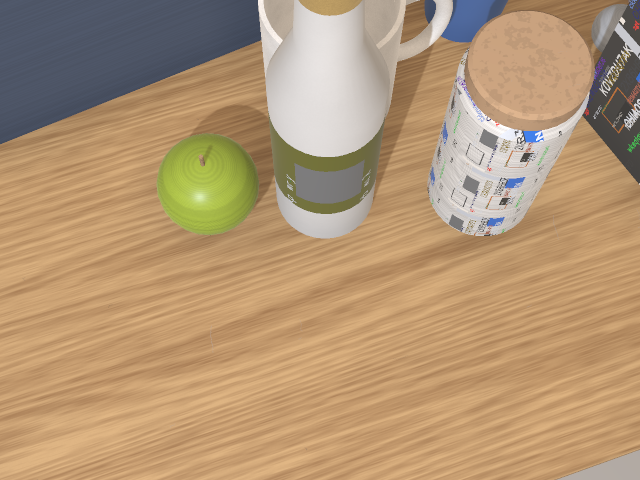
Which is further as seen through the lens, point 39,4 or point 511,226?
point 511,226

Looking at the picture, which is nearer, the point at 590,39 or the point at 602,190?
the point at 602,190

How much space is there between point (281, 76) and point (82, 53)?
17.1 cm

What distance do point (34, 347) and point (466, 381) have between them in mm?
252

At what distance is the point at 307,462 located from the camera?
20.44 inches

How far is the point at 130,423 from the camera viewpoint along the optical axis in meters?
0.526

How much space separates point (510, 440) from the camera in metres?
0.524

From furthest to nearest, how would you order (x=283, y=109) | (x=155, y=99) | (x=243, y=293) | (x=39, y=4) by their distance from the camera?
(x=155, y=99) > (x=243, y=293) > (x=39, y=4) > (x=283, y=109)

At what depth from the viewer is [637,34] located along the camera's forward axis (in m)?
0.500

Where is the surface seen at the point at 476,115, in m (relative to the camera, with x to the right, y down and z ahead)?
(0.075, -0.060, 0.445)

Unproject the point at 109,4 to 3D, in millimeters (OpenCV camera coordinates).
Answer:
(-117, -130, 514)

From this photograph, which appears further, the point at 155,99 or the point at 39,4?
the point at 155,99

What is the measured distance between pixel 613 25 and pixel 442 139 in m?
0.163

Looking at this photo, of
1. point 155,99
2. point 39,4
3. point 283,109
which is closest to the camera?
point 283,109

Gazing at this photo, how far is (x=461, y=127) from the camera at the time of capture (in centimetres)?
46.4

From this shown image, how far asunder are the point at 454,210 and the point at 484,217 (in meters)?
0.019

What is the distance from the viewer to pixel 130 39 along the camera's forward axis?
0.551 metres

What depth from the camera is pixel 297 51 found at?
0.408m

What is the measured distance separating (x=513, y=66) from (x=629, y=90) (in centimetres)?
13.4

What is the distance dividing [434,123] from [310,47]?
213 mm

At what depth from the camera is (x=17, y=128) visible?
580 millimetres

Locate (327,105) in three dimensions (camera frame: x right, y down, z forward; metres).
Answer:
(0.003, -0.061, 0.422)

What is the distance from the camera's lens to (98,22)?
0.523 m
